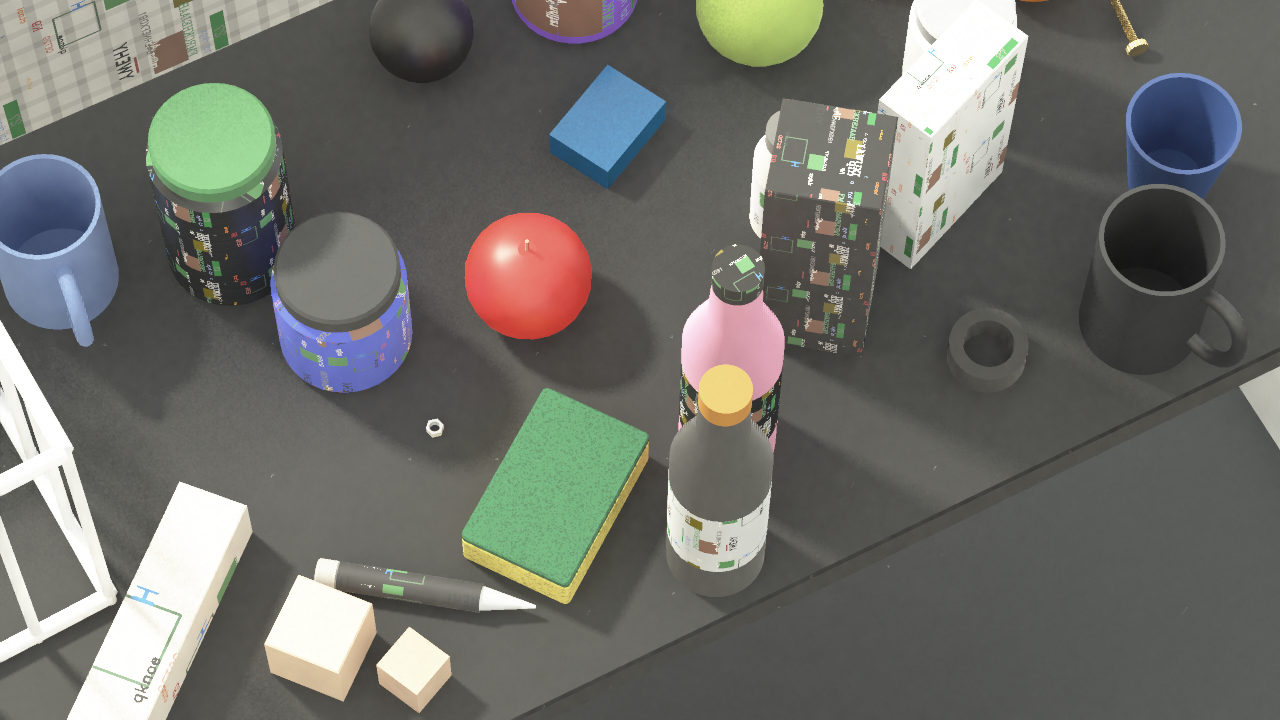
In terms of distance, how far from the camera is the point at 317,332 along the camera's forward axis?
2.291 m

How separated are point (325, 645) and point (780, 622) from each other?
102.3cm

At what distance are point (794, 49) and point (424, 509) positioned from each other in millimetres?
382

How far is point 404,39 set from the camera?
2405 mm

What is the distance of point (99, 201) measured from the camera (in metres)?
2.310

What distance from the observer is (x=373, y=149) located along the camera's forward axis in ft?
7.993

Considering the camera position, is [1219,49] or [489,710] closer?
[489,710]

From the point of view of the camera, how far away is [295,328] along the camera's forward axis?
229.5 centimetres

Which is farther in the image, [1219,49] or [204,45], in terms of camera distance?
[204,45]

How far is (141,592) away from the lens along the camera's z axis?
2259mm

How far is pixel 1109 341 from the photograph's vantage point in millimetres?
2348

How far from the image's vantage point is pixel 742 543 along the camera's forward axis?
7.343 ft

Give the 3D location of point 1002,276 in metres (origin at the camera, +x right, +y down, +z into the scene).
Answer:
(0.228, -0.052, 2.400)

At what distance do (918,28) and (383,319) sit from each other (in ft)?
1.261

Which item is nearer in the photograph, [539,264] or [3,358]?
[3,358]

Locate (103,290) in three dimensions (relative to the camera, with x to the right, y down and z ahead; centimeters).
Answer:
(-33.3, -4.3, 236.7)

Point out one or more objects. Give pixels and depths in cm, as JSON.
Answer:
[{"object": "jar", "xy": [341, 302], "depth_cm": 228.1}, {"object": "ball", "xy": [421, 37], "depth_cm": 240.3}]

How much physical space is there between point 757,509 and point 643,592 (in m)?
0.130
